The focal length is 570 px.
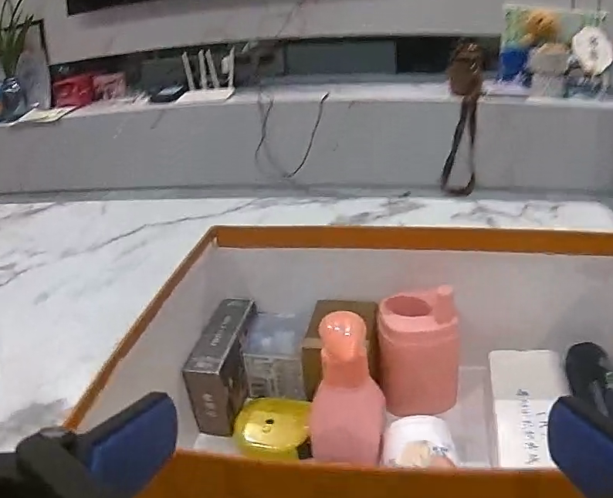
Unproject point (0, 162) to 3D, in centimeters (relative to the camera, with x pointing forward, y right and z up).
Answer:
(222.4, -132.3, 37.2)

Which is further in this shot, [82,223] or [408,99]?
[408,99]

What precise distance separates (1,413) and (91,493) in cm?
42.7

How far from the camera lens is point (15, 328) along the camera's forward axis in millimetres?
535

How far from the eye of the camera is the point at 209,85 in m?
2.09

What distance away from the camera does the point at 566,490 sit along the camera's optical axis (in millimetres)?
184

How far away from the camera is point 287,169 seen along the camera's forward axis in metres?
1.98

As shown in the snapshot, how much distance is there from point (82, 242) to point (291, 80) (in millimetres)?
1522

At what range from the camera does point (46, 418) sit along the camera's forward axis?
412mm

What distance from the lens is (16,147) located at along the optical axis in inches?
85.50

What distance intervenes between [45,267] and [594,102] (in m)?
1.71

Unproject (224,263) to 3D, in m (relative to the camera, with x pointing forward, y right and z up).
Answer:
(0.421, -0.060, -0.010)

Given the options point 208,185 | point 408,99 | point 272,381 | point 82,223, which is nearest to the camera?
point 272,381

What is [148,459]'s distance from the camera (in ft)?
0.37

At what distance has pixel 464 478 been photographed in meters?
0.19

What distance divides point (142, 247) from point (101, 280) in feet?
0.28

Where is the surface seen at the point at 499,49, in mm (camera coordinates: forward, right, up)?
(1902, 675, 721)

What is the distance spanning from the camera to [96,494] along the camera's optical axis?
71mm

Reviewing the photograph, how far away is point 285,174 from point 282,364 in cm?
162.7

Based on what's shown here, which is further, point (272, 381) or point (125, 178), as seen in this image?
point (125, 178)

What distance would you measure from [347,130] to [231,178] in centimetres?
44.7

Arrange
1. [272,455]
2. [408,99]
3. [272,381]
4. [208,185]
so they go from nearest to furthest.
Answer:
[272,455]
[272,381]
[408,99]
[208,185]

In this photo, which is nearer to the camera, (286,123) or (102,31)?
(286,123)
